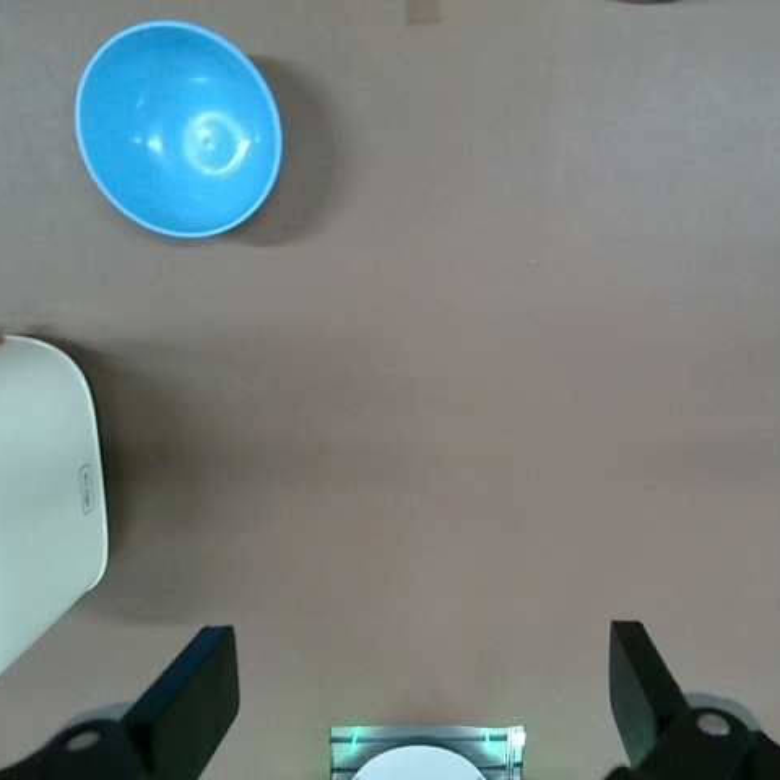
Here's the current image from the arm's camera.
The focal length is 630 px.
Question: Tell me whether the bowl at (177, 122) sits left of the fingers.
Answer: Yes

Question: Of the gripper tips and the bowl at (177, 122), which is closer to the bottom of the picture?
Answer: The gripper tips

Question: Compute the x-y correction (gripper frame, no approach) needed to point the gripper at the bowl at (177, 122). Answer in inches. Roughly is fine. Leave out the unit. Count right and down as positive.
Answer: (-8, -9)

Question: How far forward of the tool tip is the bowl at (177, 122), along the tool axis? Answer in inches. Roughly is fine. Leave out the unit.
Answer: 12

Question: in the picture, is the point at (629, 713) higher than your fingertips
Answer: No

